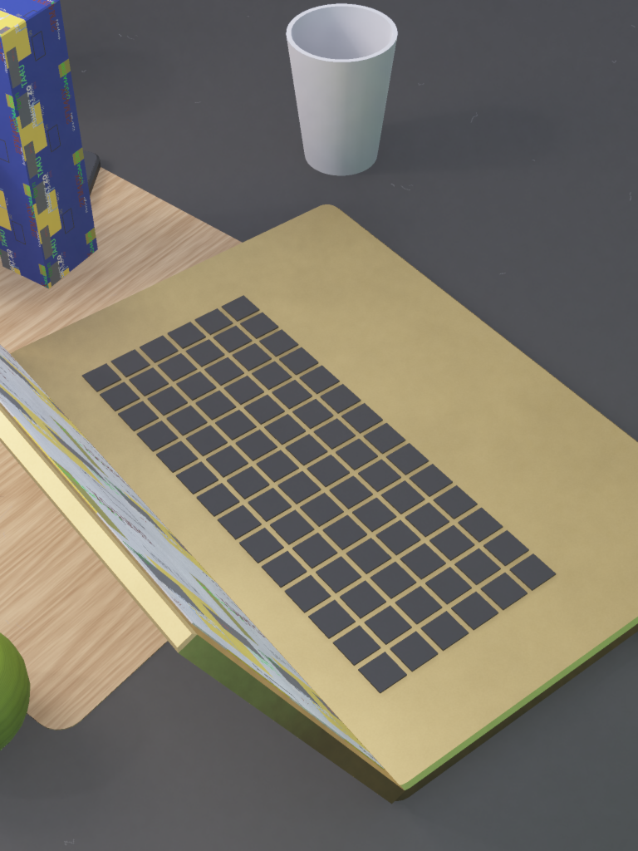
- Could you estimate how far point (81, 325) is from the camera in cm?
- Relative to the camera, point (81, 325) sits at a depth of 80.8 centimetres.
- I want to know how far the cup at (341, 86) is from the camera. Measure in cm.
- The distance from the camera to the cup at (341, 86) is 87.1 centimetres.
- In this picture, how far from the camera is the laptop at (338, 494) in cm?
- From the viewpoint of this photo, the laptop at (338, 494) is 71.6 centimetres away.
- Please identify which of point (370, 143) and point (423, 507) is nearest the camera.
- Of point (370, 143) and point (423, 507), the camera is closer to point (423, 507).
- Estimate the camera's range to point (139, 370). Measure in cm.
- The photo places point (139, 370) at a depth of 78.1 centimetres.
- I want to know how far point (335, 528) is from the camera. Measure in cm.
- The camera sees point (335, 528) at a depth of 70.0 centimetres.
